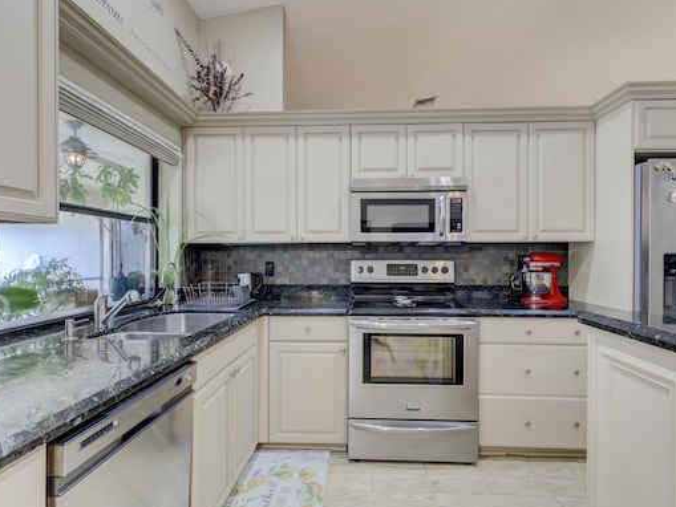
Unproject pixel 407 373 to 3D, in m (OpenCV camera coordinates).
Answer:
(0.41, 0.72, 2.34)

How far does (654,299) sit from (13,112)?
285 centimetres

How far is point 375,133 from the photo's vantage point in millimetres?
2696

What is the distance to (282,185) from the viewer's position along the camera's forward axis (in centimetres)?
274

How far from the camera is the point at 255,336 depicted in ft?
7.63

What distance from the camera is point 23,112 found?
3.55ft

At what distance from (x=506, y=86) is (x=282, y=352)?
2.79 meters

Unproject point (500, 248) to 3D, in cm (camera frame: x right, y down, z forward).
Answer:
(121, -3, 293)

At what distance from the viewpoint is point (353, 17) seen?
285 centimetres

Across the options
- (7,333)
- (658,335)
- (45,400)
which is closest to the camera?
(45,400)

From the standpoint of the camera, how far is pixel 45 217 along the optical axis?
46.6 inches

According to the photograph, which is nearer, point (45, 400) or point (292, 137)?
point (45, 400)

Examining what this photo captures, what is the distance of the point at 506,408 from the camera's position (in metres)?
2.35

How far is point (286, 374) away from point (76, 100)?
69.1 inches

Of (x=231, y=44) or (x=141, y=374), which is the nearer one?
(x=141, y=374)

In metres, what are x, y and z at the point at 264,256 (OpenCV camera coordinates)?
(-0.56, 0.03, 3.03)

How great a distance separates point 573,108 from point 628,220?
2.78 ft

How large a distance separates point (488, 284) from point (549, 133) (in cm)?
111

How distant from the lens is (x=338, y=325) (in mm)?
2425

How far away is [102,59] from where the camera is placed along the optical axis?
5.81ft

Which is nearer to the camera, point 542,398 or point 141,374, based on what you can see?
point 141,374

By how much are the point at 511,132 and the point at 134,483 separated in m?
2.73

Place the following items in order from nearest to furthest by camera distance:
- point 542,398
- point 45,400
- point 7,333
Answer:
point 45,400 < point 7,333 < point 542,398
